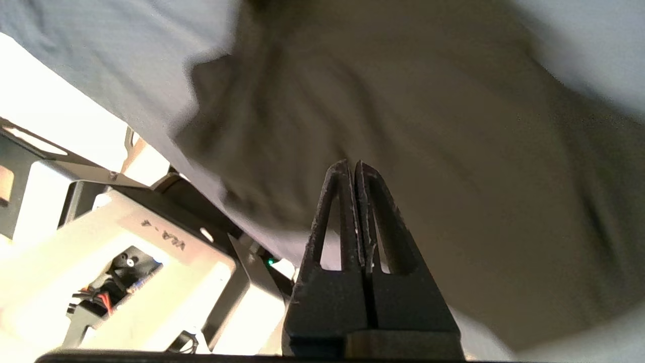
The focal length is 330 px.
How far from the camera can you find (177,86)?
0.875ft

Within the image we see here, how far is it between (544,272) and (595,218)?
50 millimetres

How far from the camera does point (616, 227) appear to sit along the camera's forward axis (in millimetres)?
211

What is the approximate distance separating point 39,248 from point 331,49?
0.341 meters

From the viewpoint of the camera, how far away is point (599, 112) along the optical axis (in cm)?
20.0

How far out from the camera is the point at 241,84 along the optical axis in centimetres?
24.4

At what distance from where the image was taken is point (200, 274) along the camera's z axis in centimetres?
39.5

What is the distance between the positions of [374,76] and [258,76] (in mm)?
85

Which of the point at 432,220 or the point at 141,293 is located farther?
the point at 141,293

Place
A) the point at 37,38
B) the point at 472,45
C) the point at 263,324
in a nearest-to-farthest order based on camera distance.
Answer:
the point at 472,45, the point at 37,38, the point at 263,324

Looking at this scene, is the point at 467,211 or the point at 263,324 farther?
the point at 263,324

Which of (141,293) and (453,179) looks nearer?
(453,179)

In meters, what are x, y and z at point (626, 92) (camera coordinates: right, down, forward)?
(0.184, -0.054, 0.196)

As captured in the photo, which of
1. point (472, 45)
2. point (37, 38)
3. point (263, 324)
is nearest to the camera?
point (472, 45)

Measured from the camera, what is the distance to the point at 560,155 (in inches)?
8.15

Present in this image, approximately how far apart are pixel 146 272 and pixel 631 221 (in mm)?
524

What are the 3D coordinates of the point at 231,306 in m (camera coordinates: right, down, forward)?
(-0.127, 0.172, 0.442)

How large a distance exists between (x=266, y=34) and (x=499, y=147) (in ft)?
0.577

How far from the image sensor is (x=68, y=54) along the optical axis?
27.4cm

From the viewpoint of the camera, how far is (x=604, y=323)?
0.773ft

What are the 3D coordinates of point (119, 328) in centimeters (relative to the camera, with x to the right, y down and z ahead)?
(-19.0, 13.7, 29.8)

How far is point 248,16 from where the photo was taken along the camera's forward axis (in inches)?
8.82

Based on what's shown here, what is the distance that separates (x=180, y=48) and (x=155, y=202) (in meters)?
0.260
